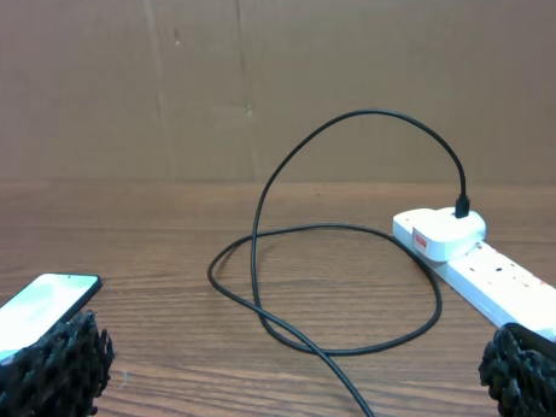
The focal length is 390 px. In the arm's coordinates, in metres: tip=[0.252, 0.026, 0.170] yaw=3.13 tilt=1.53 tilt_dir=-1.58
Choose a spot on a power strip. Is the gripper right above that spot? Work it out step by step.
Power strip: at (515, 298)
Spot straight below the gripper: below the image
Gap right in the image ~ 0.170 m
Gap up in the image ~ 0.191 m
Image right, in the arm's axes = (cos(yaw), sin(yaw)) = (cos(3.13), sin(3.13)) = (-1.000, 0.012)
Image up, in the arm's axes = (-sin(yaw), cos(yaw)) = (-0.012, -1.000)
Move = gap right * image right + gap up * image up = 0.170 * (-1.000, 0.012) + 0.191 * (-0.012, -1.000) = (-0.172, -0.189) m
New position = tip + move = (0.252, 0.026) + (-0.172, -0.189) = (0.080, -0.163) m
Length of the move = sqrt((-0.172)**2 + (-0.189)**2) = 0.256 m
Lined up (within 0.02 m)? 0.256 >= 0.02, so no
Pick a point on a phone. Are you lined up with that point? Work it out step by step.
Phone: at (53, 297)
Spot straight below the gripper: below the image
Gap right in the image ~ -0.264 m
Gap up in the image ~ 0.232 m
Image right, in the arm's axes = (cos(yaw), sin(yaw)) = (cos(3.13), sin(3.13)) = (-1.000, 0.012)
Image up, in the arm's axes = (-sin(yaw), cos(yaw)) = (-0.012, -1.000)
Move = gap right * image right + gap up * image up = -0.264 * (-1.000, 0.012) + 0.232 * (-0.012, -1.000) = (0.261, -0.235) m
New position = tip + move = (0.252, 0.026) + (0.261, -0.235) = (0.513, -0.209) m
Length of the move = sqrt(0.261**2 + (-0.235)**2) = 0.351 m
Lined up (within 0.02 m)? 0.351 >= 0.02, so no
